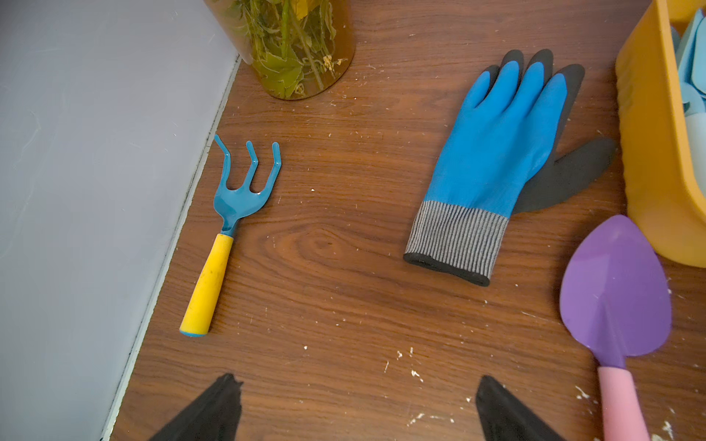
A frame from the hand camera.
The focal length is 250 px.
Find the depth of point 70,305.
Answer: 25.3 cm
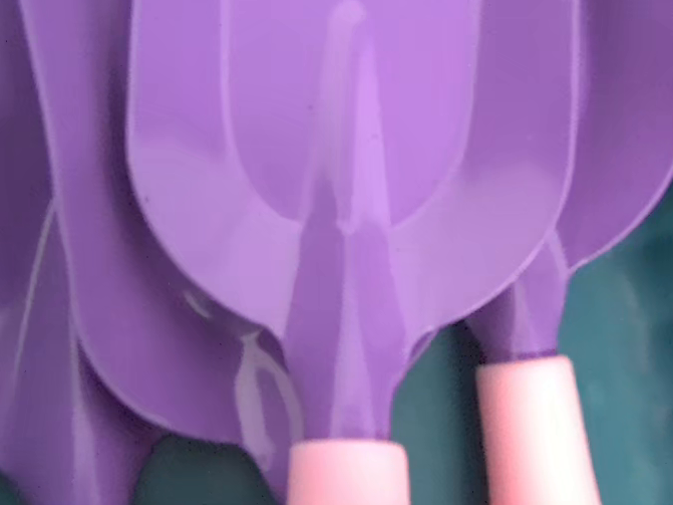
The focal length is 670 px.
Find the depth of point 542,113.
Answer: 10.4 cm
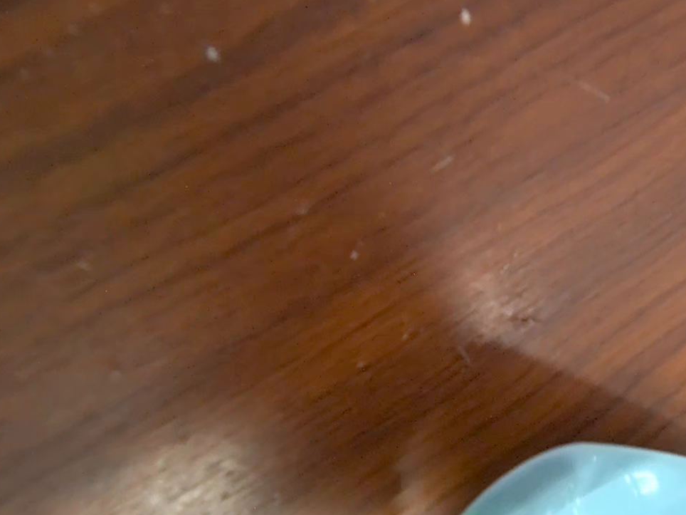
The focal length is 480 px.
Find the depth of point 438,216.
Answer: 9.1 cm
